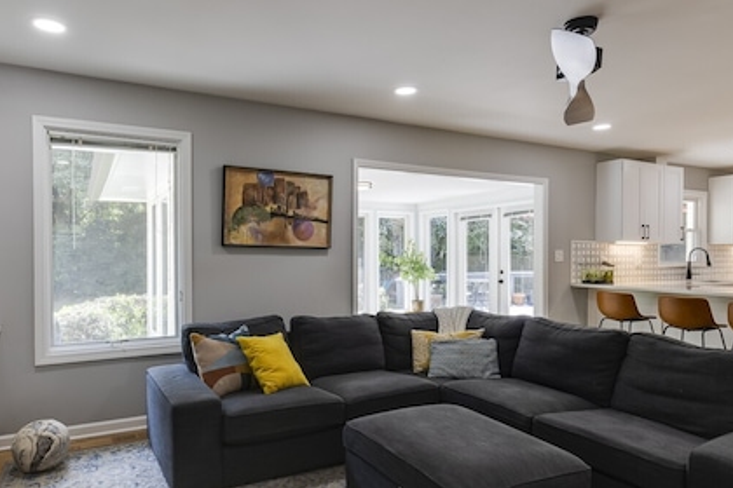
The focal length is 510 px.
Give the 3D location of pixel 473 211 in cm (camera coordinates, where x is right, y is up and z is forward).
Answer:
(175, 52, 856)

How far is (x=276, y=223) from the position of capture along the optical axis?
415 centimetres

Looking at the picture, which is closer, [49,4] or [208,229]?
[49,4]

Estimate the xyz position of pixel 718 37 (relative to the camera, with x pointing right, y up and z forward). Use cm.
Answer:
(200, 118, 309)

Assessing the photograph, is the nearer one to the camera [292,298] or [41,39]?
[41,39]

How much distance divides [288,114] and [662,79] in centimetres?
280

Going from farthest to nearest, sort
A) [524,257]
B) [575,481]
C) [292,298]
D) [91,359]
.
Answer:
[524,257]
[292,298]
[91,359]
[575,481]

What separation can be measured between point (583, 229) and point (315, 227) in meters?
3.58

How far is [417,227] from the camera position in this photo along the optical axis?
31.5 feet

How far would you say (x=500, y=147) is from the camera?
18.3 ft

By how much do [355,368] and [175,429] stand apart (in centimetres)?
145

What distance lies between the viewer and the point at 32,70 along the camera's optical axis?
330 centimetres

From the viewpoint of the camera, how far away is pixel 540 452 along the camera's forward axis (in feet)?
7.24

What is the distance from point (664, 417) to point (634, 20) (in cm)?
210

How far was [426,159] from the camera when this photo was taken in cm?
506

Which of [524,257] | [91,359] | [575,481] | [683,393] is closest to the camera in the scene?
[575,481]

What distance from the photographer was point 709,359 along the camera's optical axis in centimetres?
270

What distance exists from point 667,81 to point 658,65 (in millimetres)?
398

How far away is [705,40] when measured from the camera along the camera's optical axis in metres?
3.13

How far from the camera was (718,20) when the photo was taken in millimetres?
2854

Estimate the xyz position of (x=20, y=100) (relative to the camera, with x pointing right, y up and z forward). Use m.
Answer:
(-2.32, 0.96, 3.25)

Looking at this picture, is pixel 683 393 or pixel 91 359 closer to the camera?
pixel 683 393

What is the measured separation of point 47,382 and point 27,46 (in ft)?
7.15
